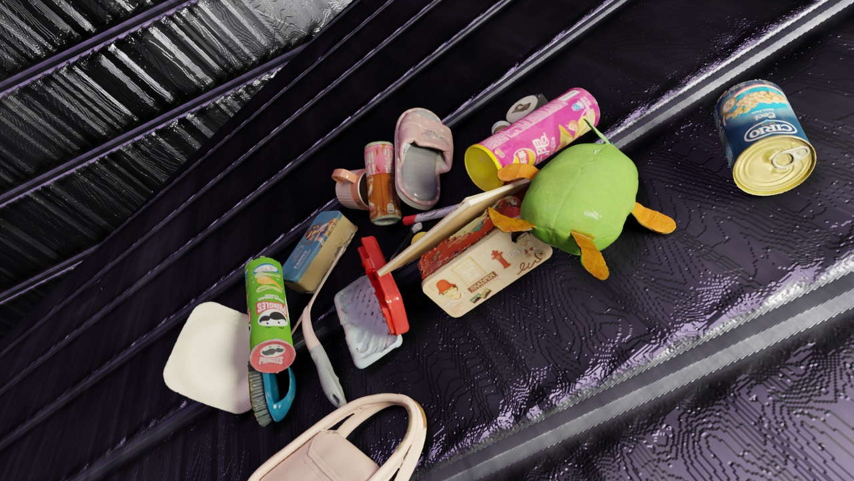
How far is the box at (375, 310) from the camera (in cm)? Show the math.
Opposite edges: (361, 238), (398, 347)
Actual size parallel to the image plane ≈ 17.8 cm
Size in the image = √((398 − 361)² + (347 − 238)²) = 115 px
Focal length ≈ 610 px
Distance = focal length × actual size / size in the image = 610 × 17.8 / 115 = 94.4 cm
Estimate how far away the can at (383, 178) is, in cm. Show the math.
Opposite edges: (375, 141), (386, 226)
Actual size parallel to the image plane ≈ 15.6 cm
Size in the image = √((386 − 375)² + (226 − 141)²) = 86 px
Distance = focal length × actual size / size in the image = 610 × 15.6 / 86 = 110.7 cm
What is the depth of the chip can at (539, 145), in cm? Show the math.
Opposite edges: (469, 176), (596, 100)
Actual size parallel to the image plane ≈ 21.1 cm
Size in the image = √((596 − 469)² + (176 − 100)²) = 148 px
Distance = focal length × actual size / size in the image = 610 × 21.1 / 148 = 87.0 cm
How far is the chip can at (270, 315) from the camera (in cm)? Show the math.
Opposite edges: (267, 257), (273, 373)
Actual size parallel to the image plane ≈ 20.0 cm
Size in the image = √((273 − 267)² + (373 − 257)²) = 116 px
Distance = focal length × actual size / size in the image = 610 × 20.0 / 116 = 105.2 cm
